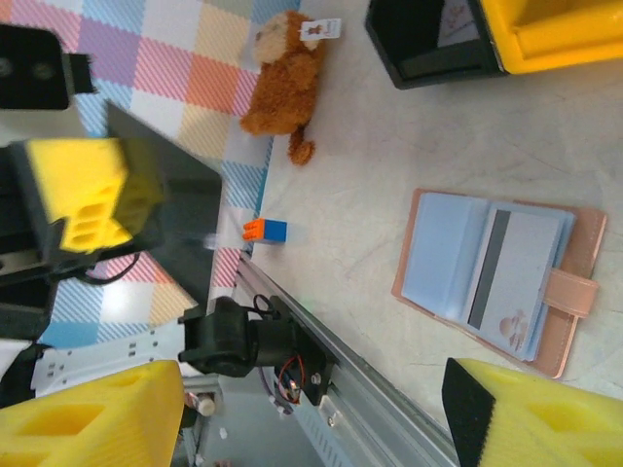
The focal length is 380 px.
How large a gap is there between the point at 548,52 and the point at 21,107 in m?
0.294

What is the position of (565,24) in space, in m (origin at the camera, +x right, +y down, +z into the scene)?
(0.142, -0.115, 0.208)

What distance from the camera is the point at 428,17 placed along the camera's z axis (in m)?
0.345

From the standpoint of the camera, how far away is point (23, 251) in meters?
0.194

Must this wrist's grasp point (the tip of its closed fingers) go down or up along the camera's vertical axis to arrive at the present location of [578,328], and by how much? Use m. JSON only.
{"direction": "down", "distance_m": 0.020}

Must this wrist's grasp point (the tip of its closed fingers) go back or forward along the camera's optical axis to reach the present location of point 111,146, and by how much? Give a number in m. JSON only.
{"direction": "forward", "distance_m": 0.059}

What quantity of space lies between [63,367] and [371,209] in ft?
1.342

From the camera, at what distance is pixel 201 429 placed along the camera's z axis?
90.6 cm

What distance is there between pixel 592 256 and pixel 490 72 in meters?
0.139

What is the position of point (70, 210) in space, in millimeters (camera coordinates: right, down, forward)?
(-95, -10, 152)

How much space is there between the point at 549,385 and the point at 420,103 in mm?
344

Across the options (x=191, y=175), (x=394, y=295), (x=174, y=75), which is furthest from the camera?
(x=174, y=75)

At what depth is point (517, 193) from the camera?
269 mm

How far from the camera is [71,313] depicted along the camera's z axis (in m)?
0.681

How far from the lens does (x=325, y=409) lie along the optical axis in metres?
0.447

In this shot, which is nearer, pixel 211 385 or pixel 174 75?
pixel 174 75

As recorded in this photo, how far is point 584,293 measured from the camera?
0.697ft

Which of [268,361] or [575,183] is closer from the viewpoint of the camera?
[575,183]

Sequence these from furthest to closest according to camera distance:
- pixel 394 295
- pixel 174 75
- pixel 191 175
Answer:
pixel 174 75, pixel 394 295, pixel 191 175

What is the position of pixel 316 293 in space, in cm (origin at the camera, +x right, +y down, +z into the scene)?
(1.3, 7.7, 50.4)

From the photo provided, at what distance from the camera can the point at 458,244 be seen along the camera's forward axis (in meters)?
0.294

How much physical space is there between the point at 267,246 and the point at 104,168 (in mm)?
528

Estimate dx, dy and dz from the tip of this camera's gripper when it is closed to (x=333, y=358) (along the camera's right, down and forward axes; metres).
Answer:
(0.029, 0.110, 0.354)

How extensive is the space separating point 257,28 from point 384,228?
0.528 m

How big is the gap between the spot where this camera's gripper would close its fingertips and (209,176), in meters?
0.065

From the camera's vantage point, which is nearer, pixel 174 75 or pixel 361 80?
pixel 361 80

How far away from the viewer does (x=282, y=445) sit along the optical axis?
53.3 centimetres
